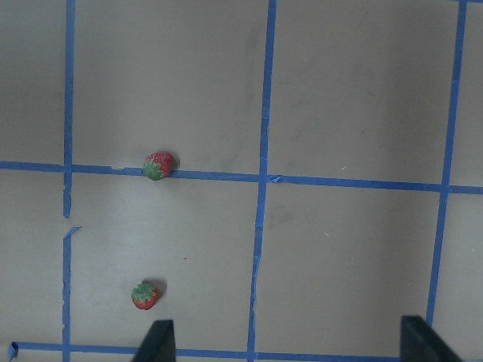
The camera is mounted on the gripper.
<question>In this image, is the small red strawberry @ column 157, row 167 less than 200 mm from the tips of the fingers? Yes or no?</question>
<answer>no</answer>
